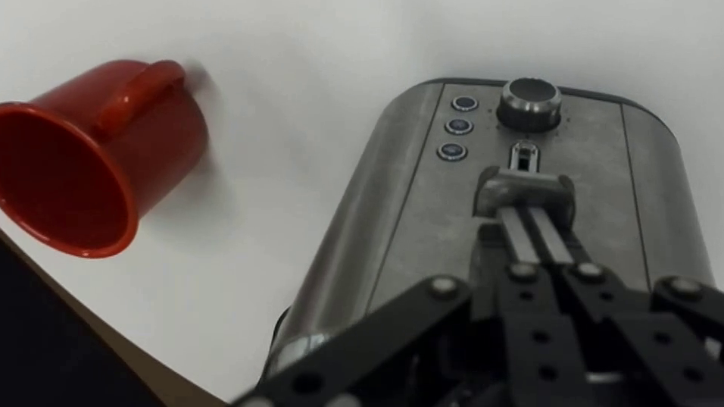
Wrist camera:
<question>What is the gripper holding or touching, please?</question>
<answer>The lever on the silver appliance</answer>
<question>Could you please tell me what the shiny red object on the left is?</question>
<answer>It is a mug with a handle.</answer>
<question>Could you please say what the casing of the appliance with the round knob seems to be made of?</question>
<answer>It seems to be made of brushed metal.</answer>
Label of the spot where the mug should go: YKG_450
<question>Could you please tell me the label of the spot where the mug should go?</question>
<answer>YKG_450</answer>
<question>Give me the width of the dial near (530,106), please. Answer in a sentence.</question>
<answer>The dial near (530,106) is approximately 2.6 cm in width.</answer>
